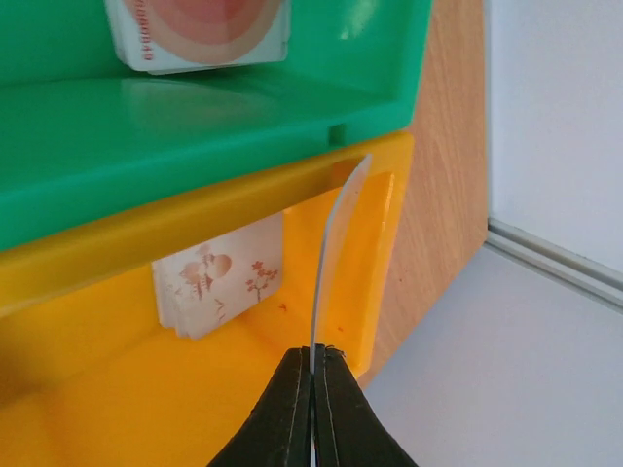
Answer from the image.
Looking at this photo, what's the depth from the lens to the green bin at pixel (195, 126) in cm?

Around 8.8 centimetres.

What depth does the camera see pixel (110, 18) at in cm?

Maybe 11.1 centimetres.

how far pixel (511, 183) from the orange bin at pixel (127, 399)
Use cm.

It's about 41.2 centimetres.

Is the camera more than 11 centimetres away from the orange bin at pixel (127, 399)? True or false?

True.

